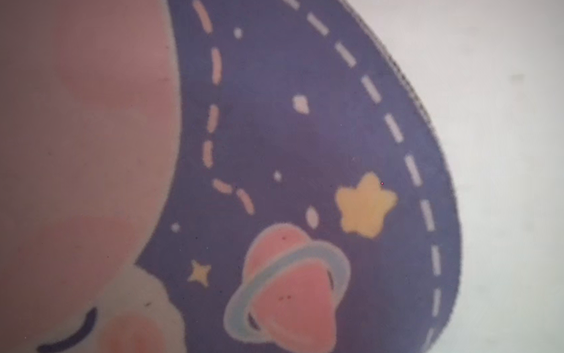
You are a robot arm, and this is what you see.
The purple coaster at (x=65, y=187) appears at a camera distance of 10.9 centimetres.
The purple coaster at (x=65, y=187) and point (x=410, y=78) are 8.5 centimetres apart.
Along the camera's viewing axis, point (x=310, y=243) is 9.7 centimetres out.
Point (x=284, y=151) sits 9.7 centimetres from the camera.
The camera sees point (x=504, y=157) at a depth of 11.6 centimetres.
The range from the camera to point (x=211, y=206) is 10.3 centimetres.
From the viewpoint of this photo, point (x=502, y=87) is 11.5 centimetres away.
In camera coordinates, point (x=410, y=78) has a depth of 11.6 centimetres.
